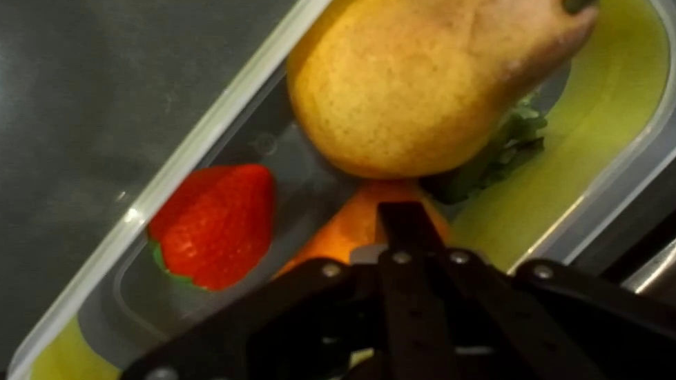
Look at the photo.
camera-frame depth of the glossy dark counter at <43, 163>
Approximately 19 centimetres
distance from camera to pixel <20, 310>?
Approximately 21 centimetres
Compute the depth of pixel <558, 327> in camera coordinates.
Approximately 10 centimetres
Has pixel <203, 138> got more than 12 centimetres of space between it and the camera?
Yes
